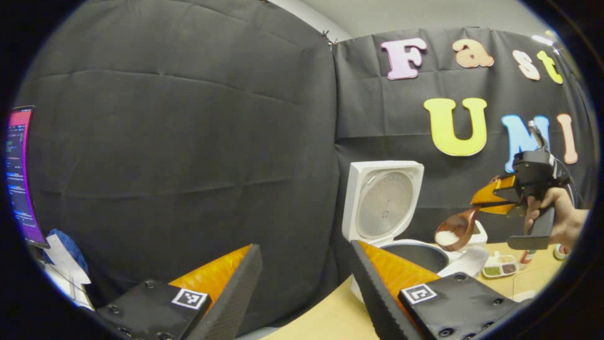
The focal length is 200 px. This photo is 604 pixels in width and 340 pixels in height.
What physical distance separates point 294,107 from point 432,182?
2.674 ft

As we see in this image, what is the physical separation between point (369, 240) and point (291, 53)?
3.472 ft

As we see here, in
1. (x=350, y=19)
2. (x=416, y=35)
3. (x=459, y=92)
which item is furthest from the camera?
(x=350, y=19)

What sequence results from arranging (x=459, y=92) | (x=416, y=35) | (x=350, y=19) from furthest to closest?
1. (x=350, y=19)
2. (x=416, y=35)
3. (x=459, y=92)

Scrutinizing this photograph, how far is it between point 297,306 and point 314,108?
135.7cm

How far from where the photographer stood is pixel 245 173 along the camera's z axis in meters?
0.737

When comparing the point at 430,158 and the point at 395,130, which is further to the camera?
the point at 395,130

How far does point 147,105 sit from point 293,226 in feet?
2.747

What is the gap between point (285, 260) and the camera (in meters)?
0.894

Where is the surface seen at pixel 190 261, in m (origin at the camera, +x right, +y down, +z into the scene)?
(-0.388, 0.372, 0.546)

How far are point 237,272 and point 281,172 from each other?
780mm

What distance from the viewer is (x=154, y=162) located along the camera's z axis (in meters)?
0.465

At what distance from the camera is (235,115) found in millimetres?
680

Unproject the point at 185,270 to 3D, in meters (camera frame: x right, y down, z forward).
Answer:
(-0.408, 0.414, 0.526)

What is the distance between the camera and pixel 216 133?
627mm

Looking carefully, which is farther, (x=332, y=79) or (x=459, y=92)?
(x=332, y=79)

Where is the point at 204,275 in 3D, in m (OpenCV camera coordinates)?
(-0.059, 0.075, 0.095)

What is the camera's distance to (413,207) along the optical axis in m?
0.556

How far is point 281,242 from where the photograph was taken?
0.880 m

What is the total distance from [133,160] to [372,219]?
0.707m

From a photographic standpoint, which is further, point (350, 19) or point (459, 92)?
point (350, 19)

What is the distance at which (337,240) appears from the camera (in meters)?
1.128

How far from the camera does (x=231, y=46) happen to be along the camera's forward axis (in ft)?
2.037
